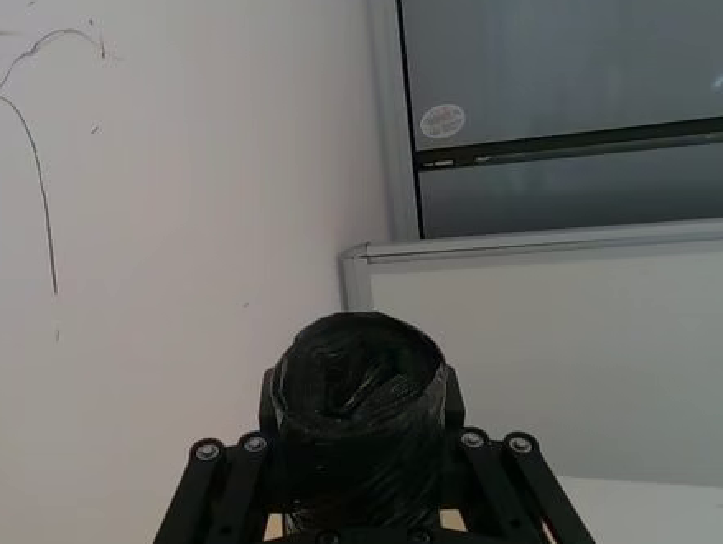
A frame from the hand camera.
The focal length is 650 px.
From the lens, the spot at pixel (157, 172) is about 45.7 cm away.
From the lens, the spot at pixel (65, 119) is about 36.2 cm away.
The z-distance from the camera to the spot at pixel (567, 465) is 86.5 cm.
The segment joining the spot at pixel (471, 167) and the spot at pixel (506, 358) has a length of 42.5 cm.
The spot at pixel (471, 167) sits 115.8 cm from the camera.
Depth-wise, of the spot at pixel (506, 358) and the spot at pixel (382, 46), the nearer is the spot at pixel (506, 358).
